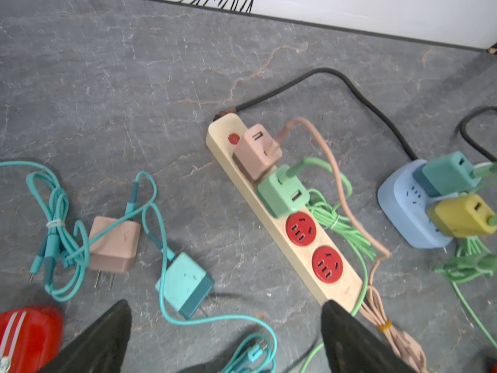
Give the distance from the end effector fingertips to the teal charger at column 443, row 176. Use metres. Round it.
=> Something like 0.32m.
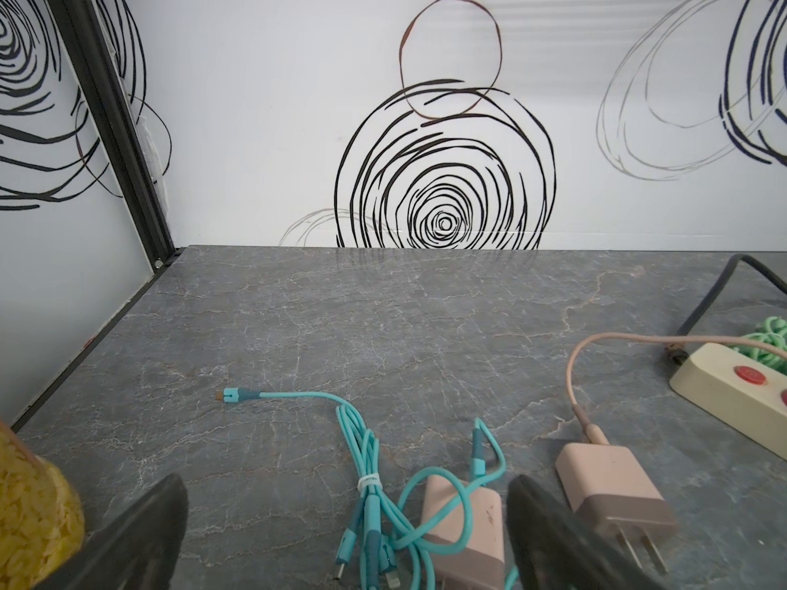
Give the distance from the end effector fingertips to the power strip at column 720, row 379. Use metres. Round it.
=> Something like 0.31m.
